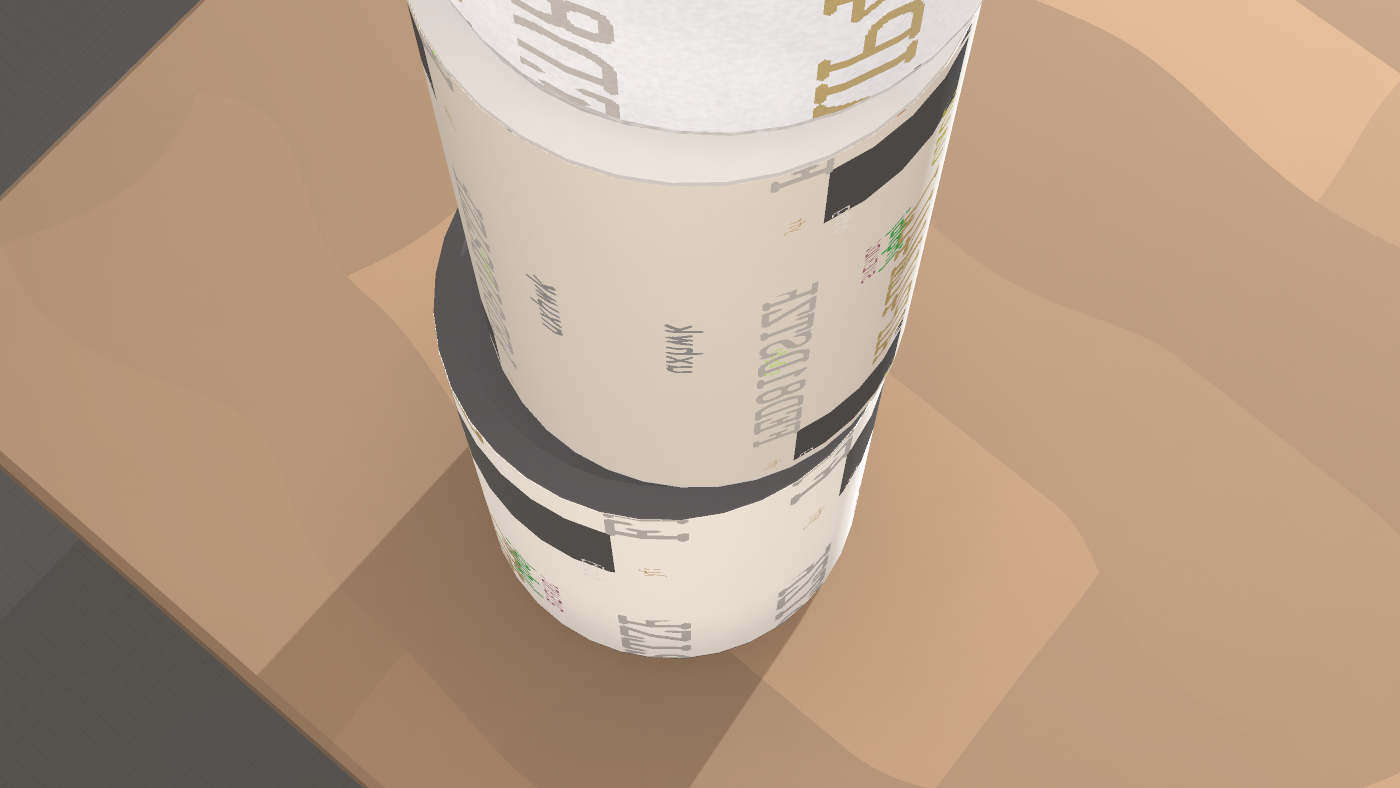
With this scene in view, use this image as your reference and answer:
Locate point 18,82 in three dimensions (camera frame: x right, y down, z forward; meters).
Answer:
(-0.433, -0.198, 1.487)

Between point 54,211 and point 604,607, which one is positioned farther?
point 54,211

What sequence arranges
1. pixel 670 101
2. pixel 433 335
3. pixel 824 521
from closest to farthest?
1. pixel 670 101
2. pixel 824 521
3. pixel 433 335

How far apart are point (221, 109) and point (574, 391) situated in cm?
20.3

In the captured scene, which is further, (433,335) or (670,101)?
(433,335)

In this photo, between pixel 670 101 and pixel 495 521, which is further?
pixel 495 521

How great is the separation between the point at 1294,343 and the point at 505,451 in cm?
19.5

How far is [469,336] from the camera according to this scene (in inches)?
14.45

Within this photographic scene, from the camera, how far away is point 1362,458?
47.6 cm

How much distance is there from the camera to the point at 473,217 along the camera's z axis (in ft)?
0.969

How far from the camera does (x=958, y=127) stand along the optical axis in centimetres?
49.9

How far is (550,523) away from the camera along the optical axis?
1.260ft

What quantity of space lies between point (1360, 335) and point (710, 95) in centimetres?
28.8

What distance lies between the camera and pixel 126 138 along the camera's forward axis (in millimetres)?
499

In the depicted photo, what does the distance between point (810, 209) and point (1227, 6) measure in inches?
10.87

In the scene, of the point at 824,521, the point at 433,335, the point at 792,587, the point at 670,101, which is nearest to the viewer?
the point at 670,101

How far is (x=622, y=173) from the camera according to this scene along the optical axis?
247 mm

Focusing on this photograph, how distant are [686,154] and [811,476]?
13.0 centimetres

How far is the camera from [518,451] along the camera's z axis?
0.363 metres

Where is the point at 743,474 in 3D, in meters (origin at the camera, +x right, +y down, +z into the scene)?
(0.007, 0.012, 0.351)

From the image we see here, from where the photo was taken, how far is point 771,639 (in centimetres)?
46.4

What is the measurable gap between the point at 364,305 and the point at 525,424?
13.3 cm

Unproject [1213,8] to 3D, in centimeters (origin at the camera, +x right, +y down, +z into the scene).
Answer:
(11.2, -8.4, 50.8)
